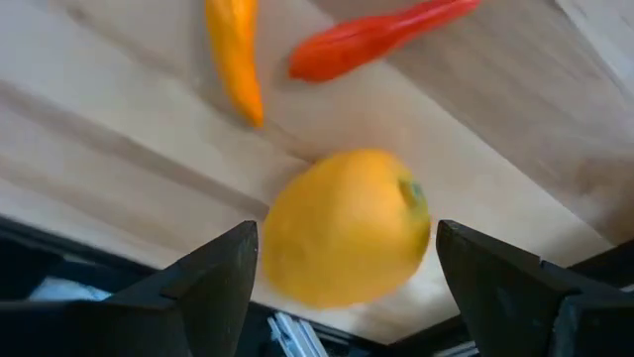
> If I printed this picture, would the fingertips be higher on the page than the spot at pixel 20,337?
yes
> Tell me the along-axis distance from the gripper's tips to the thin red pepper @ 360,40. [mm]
6 mm
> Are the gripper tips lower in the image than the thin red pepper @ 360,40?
yes
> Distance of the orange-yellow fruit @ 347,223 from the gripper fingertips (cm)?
0.4 cm
